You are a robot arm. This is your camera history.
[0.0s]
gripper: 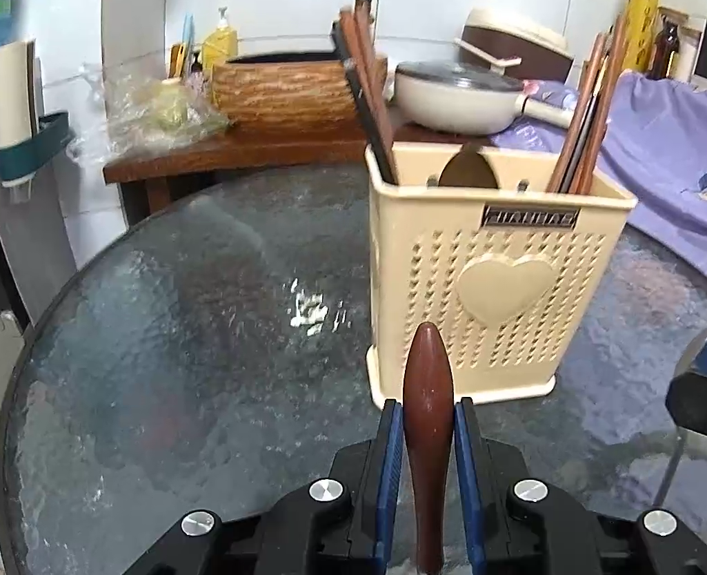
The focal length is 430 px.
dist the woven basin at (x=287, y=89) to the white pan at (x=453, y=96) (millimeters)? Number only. 313
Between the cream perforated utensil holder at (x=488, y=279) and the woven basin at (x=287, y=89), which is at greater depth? woven basin
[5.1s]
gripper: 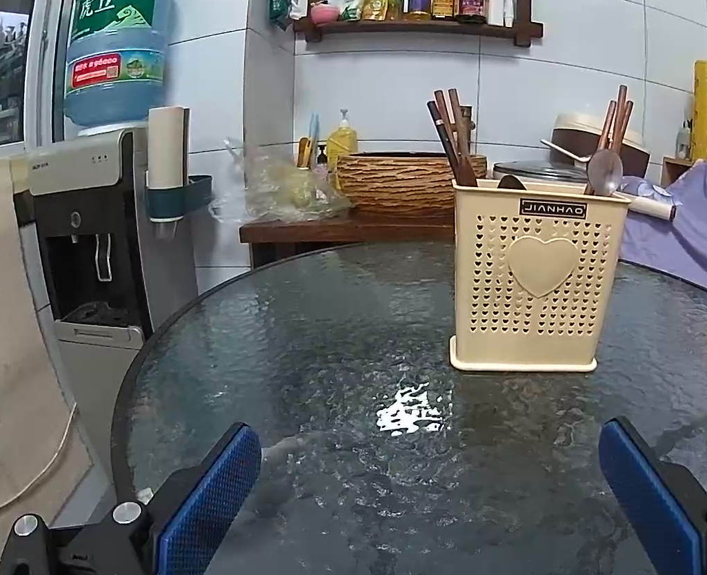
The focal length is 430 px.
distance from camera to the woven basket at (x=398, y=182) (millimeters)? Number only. 922
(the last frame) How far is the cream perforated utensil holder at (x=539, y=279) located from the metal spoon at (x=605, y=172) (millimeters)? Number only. 121
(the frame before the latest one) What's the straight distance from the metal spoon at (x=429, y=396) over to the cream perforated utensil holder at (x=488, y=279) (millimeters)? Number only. 115
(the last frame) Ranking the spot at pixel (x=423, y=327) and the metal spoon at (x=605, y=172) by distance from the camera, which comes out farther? spot at pixel (x=423, y=327)
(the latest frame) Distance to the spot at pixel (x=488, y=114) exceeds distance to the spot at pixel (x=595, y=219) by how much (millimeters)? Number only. 939
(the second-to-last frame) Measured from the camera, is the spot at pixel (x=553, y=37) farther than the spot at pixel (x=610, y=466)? Yes
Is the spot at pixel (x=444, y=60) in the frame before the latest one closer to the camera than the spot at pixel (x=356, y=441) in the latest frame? No
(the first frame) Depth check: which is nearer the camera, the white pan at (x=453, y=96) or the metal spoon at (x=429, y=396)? metal spoon
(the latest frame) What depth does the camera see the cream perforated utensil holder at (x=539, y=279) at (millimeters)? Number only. 308
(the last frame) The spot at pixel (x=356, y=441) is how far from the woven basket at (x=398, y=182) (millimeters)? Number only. 735
